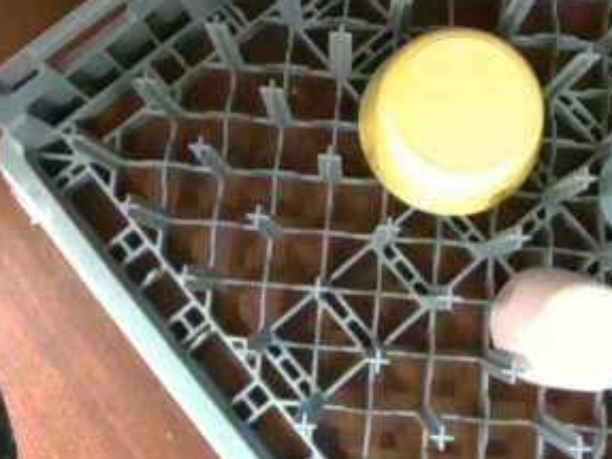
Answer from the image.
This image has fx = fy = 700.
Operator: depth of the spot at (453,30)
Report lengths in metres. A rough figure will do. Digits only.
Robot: 0.40
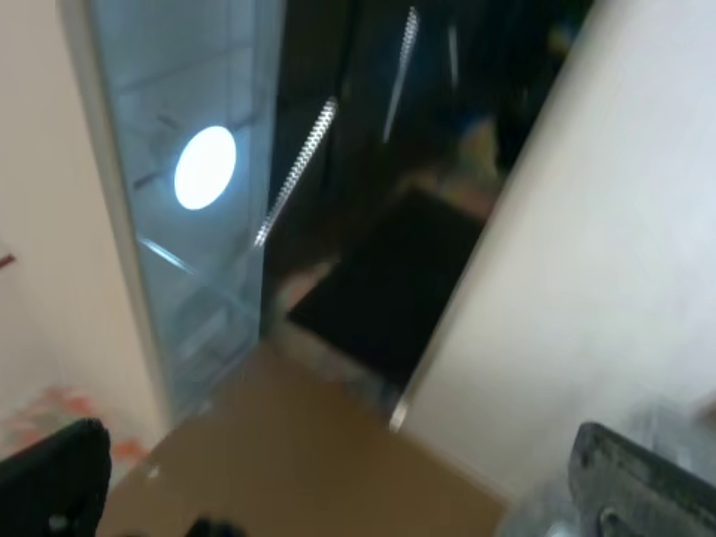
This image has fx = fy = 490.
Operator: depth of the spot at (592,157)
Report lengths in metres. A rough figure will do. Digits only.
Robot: 0.60
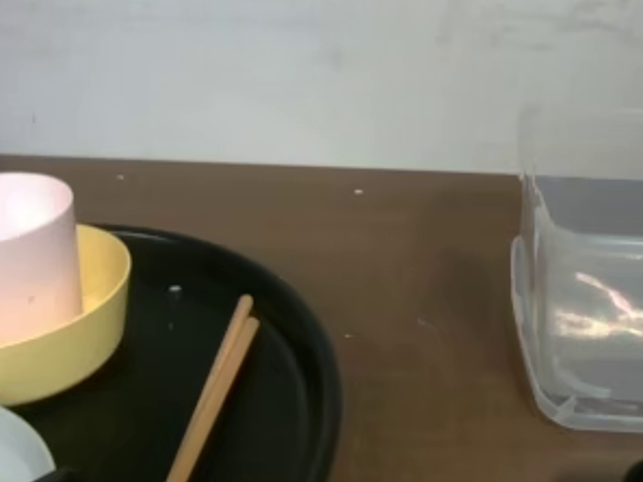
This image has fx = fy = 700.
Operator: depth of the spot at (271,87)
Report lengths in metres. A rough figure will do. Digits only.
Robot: 0.60
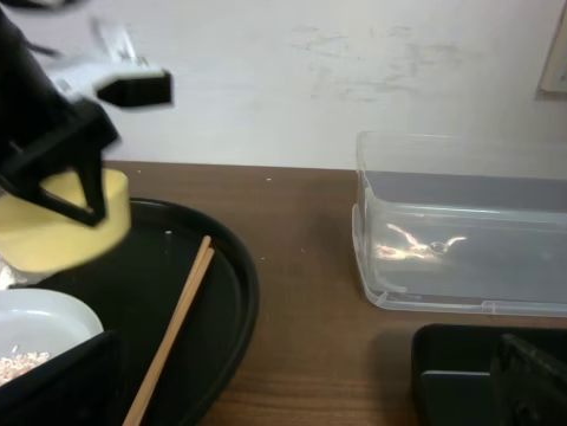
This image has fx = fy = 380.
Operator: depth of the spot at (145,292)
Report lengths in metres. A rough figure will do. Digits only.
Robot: 0.36
